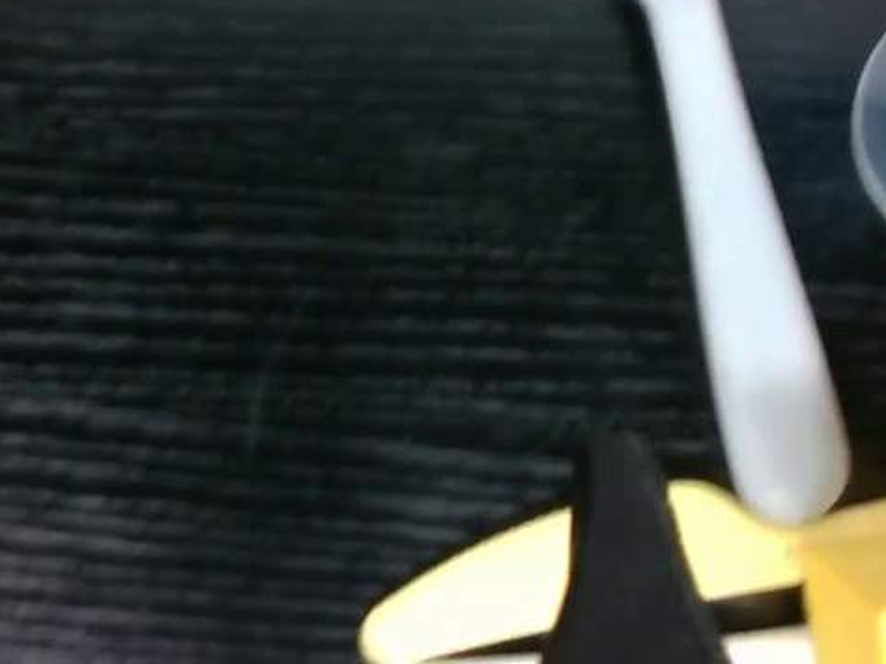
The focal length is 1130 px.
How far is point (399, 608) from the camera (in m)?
0.219
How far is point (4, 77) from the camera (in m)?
0.219
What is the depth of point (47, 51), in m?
0.220
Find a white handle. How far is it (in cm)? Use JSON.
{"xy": [765, 360], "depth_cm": 22.4}
